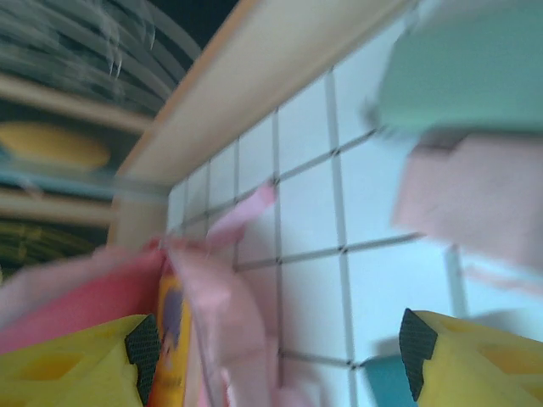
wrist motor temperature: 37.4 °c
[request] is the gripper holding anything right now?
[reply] no, nothing between the fingers
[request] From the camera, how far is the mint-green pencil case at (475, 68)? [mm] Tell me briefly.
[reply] Estimated at 192 mm.
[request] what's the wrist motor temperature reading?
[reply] 37.4 °c
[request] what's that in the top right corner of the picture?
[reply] it's a blurry, pale green object with a blocky shape.
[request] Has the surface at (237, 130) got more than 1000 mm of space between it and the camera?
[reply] nope
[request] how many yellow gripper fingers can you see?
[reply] there are two yellow gripper fingers.
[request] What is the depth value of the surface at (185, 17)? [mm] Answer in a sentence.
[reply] I'd estimate 335 mm.
